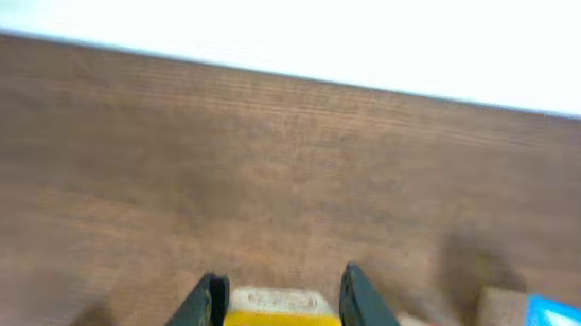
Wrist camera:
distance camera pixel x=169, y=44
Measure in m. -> Approximately 0.186 m.
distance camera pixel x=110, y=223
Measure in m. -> Approximately 0.161 m.
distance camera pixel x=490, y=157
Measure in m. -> Approximately 0.193 m.
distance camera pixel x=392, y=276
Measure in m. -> Approximately 0.171 m.
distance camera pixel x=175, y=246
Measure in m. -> Approximately 0.162 m.
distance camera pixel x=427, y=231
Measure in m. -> Approximately 0.178 m.
